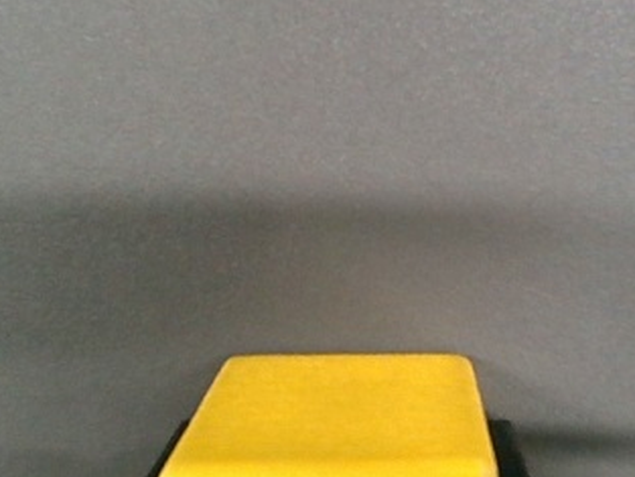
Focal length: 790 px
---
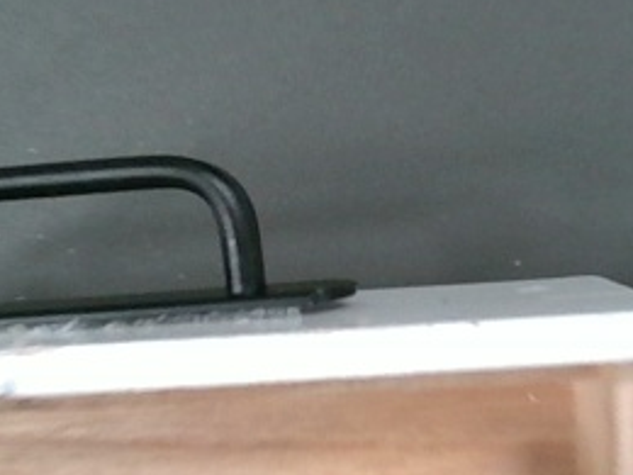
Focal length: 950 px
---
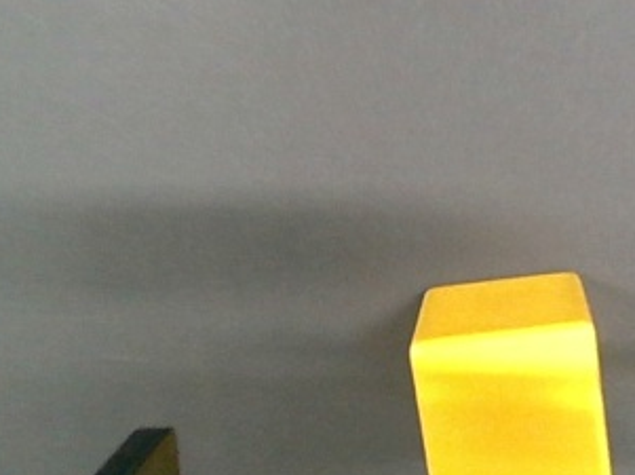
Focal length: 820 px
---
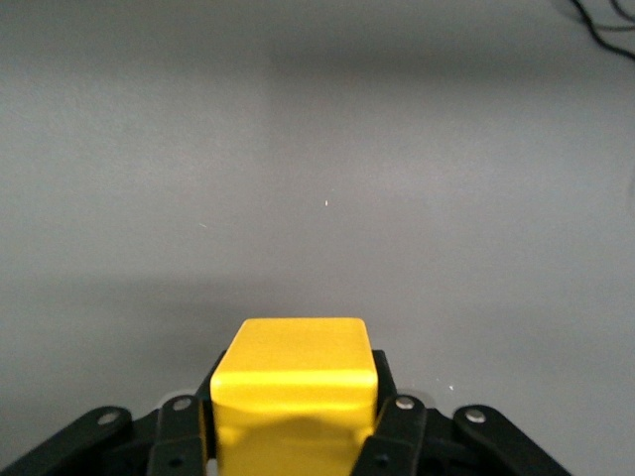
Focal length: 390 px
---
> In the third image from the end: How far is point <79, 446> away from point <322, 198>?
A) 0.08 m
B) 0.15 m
B
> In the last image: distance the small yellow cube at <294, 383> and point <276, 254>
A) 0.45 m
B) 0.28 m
B
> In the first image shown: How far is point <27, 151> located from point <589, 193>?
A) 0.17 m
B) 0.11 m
B
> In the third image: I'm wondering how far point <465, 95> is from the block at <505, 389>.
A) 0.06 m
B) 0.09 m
B
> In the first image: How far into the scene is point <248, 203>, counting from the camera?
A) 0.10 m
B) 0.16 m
B
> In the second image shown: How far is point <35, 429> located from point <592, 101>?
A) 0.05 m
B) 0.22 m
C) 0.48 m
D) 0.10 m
B
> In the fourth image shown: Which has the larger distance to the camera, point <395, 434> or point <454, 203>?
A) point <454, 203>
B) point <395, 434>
A
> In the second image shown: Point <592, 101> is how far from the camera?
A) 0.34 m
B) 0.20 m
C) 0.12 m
A
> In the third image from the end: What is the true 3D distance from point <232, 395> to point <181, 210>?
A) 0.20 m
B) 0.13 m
B
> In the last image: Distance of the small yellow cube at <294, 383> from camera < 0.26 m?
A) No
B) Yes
B
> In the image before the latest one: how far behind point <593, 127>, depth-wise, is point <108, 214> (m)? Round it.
0.04 m
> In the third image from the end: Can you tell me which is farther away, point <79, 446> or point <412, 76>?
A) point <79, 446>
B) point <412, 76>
B
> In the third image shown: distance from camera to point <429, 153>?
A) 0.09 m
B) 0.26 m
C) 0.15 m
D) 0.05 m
B
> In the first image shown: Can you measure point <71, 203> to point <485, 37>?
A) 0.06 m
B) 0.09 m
B
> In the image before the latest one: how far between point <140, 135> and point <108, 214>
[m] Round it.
0.03 m
